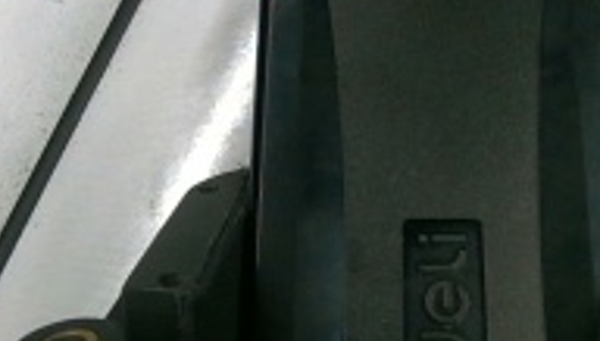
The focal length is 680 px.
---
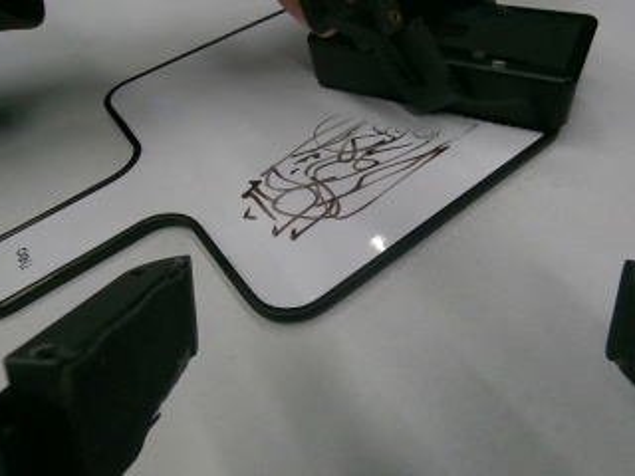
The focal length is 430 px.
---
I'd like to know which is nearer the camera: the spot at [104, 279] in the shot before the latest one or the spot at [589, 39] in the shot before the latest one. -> The spot at [589, 39] in the shot before the latest one is the nearer one.
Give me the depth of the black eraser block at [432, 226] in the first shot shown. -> 7.9 cm.
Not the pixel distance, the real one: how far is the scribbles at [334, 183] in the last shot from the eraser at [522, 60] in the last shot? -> About 9.3 cm.
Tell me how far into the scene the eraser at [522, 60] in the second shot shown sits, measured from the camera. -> Depth: 16.9 cm.
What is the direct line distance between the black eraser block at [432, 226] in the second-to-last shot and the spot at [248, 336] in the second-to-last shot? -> Somewhere around 2.5 cm.
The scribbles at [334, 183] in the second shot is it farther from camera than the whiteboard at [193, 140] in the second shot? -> no
